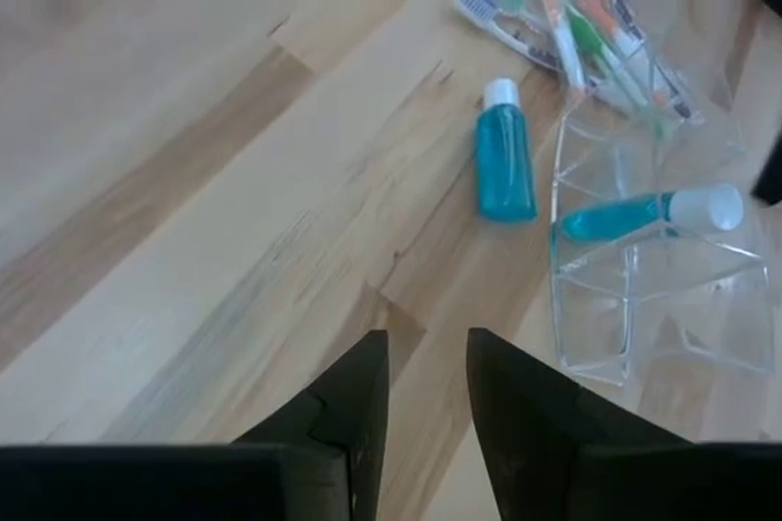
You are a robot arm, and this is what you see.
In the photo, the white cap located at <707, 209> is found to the right of the gripper.
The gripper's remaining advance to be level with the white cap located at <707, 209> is 106mm.
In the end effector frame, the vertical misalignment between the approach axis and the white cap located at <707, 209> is 8mm up.
